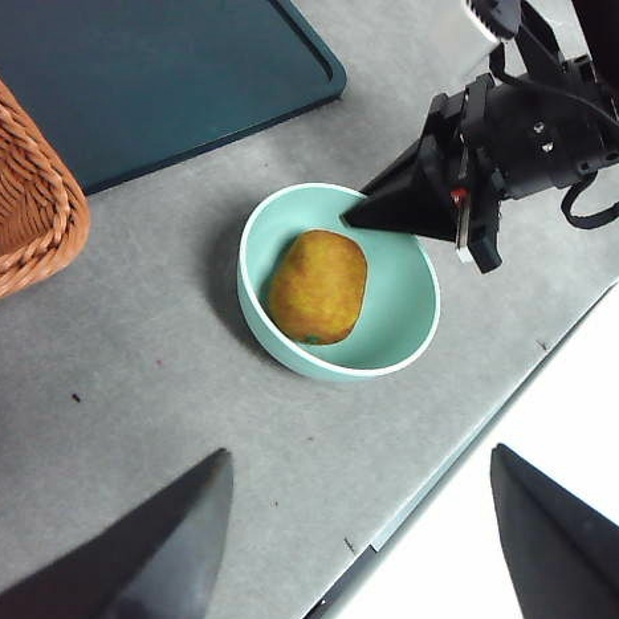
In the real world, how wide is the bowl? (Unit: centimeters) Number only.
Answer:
12.0
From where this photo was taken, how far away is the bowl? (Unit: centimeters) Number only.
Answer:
36.5
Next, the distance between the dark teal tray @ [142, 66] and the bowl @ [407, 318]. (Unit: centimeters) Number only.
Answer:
23.9
